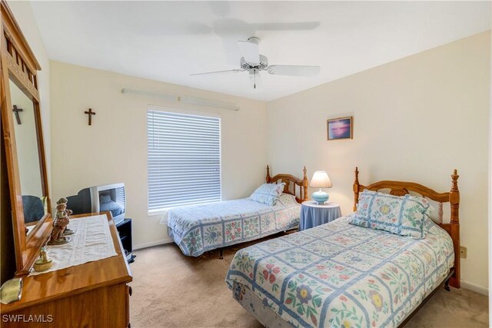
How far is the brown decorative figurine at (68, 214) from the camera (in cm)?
150.9
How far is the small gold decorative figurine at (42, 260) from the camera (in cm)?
100.9
